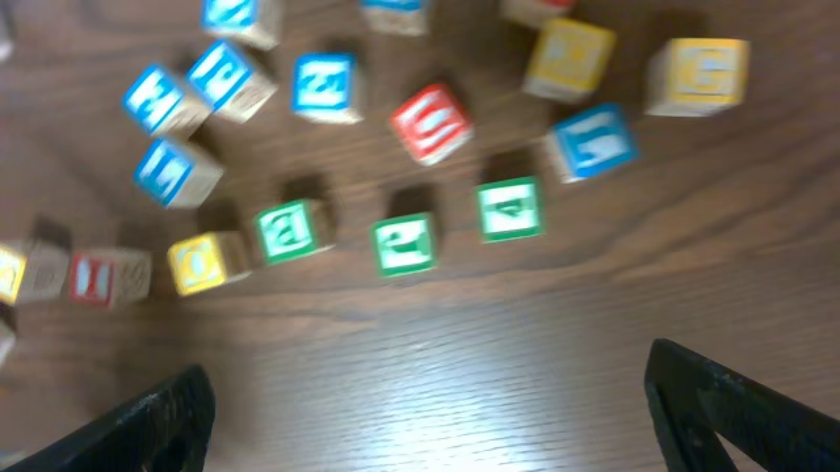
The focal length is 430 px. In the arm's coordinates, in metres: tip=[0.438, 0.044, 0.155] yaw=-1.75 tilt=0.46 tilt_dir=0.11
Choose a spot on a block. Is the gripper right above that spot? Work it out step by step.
Block: at (698, 67)
Spot straight below the gripper: (455, 295)
Error right in the picture ~ 0.118 m
Error up in the picture ~ 0.117 m
Picture right, in the arm's axes = (cos(yaw), sin(yaw)) = (cos(-1.75), sin(-1.75)) = (-0.178, -0.984)
Picture up, in the arm's axes = (-sin(yaw), cos(yaw)) = (0.984, -0.178)
Move = error right * picture right + error up * picture up = 0.118 * (-0.178, -0.984) + 0.117 * (0.984, -0.178) = (0.094, -0.137) m
Target = tip + move = (0.438, 0.044) + (0.094, -0.137) = (0.532, -0.093) m
Distance to move = sqrt(0.094**2 + (-0.137)**2) = 0.166 m
Lined up (within 0.02 m)? 0.166 >= 0.02, so no
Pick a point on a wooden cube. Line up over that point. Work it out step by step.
Wooden cube: at (208, 257)
Spot straight below the gripper: (455, 295)
Error right in the picture ~ -0.141 m
Error up in the picture ~ 0.022 m
Picture right, in the arm's axes = (cos(yaw), sin(yaw)) = (cos(-1.75), sin(-1.75)) = (-0.178, -0.984)
Picture up, in the arm's axes = (-sin(yaw), cos(yaw)) = (0.984, -0.178)
Move = error right * picture right + error up * picture up = -0.141 * (-0.178, -0.984) + 0.022 * (0.984, -0.178) = (0.047, 0.135) m
Target = tip + move = (0.438, 0.044) + (0.047, 0.135) = (0.485, 0.179) m
Distance to move = sqrt(0.047**2 + 0.135**2) = 0.143 m
Lined up before the move (within 0.02 m)? 0.143 >= 0.02, so no
